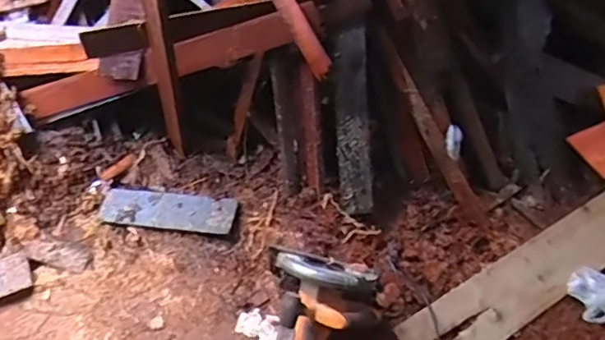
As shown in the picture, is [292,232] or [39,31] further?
[39,31]

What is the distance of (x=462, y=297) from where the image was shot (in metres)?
1.575

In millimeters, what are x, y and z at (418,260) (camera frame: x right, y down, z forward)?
(344, 268, 1662)

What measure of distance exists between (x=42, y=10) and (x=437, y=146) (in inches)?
57.59

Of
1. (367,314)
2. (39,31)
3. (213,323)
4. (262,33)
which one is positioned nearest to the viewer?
(367,314)

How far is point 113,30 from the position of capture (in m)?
1.785

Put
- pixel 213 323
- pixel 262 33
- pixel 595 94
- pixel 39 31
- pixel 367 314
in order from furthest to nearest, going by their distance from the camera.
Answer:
pixel 595 94, pixel 39 31, pixel 262 33, pixel 213 323, pixel 367 314

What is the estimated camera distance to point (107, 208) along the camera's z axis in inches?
71.20

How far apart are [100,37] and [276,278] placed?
37.26 inches

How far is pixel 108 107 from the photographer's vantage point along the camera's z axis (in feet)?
6.272

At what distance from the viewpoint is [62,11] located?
1.982m

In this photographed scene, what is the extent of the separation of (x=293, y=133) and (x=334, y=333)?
65.5 centimetres

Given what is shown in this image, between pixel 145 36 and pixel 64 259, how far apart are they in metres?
0.733

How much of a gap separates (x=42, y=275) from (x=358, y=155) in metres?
1.019

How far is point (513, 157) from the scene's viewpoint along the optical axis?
6.279 ft

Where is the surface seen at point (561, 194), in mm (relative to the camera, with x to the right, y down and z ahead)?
(860, 81, 1871)

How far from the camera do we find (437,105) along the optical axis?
188.5 cm

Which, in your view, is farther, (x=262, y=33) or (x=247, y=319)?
(x=262, y=33)

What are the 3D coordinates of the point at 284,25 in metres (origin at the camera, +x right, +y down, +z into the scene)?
(-0.053, -0.439, 1.701)

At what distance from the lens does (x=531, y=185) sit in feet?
6.173

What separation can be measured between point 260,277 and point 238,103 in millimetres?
605

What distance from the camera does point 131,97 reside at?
1.905 metres

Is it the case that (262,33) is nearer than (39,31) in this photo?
Yes
